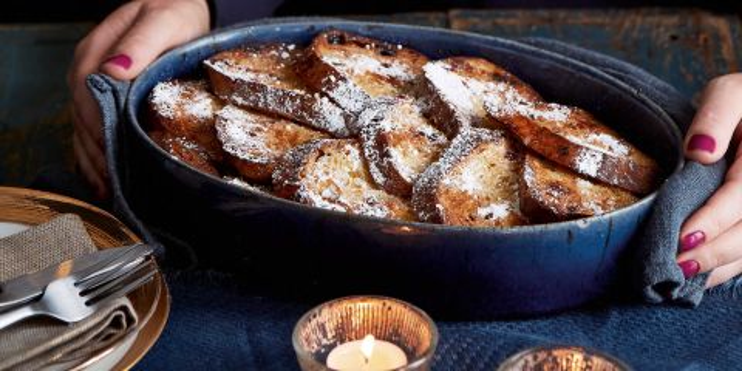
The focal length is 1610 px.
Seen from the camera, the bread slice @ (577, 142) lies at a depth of 0.93 m.
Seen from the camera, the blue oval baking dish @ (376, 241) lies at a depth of 0.84 m.
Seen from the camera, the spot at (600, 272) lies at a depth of 0.88 m.
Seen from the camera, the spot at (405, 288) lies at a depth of 0.86 m.
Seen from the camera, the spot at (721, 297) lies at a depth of 0.92 m.
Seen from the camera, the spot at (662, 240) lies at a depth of 0.87 m.
